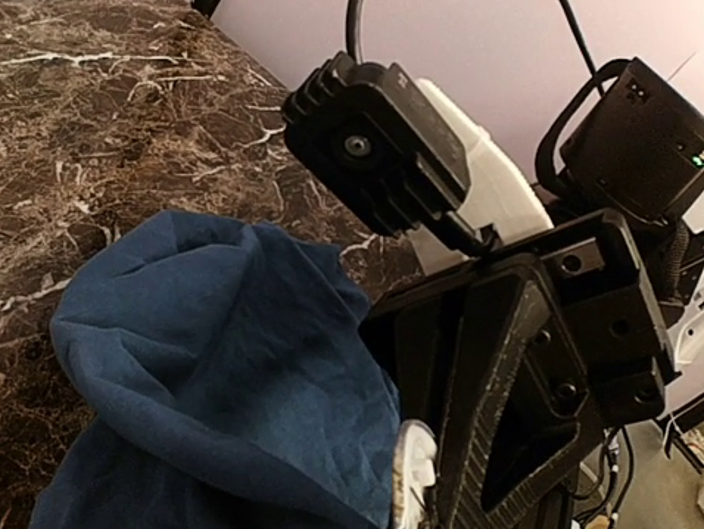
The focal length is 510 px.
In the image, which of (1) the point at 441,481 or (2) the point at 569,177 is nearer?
(1) the point at 441,481

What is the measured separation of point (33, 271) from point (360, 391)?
0.23 meters

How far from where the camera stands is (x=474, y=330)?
0.441 feet

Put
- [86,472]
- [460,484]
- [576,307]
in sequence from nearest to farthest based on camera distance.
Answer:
[460,484], [576,307], [86,472]

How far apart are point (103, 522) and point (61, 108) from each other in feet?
1.14

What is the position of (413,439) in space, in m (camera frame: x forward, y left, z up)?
(0.102, -0.013, -0.037)

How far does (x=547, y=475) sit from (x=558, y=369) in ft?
0.11

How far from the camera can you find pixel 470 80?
60.5 centimetres

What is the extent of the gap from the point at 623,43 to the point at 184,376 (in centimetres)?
58.0

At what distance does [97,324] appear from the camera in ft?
0.70

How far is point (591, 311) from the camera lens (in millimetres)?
145

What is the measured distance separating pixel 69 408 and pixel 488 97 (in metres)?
0.57

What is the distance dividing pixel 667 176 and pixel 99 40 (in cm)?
54.4

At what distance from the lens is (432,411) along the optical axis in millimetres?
126

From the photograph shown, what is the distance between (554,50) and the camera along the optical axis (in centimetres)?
54.5

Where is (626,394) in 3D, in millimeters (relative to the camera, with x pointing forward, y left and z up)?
(144, -90, -42)

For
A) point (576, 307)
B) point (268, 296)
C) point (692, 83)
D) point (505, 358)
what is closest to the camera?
point (505, 358)

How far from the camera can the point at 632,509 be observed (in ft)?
1.62

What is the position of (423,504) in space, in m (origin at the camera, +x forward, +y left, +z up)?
(0.091, -0.014, -0.047)

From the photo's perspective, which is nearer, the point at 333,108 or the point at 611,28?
the point at 333,108

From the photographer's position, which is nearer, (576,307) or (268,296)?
(576,307)

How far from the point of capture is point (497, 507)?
0.377 ft

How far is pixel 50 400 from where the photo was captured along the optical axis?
23.8cm
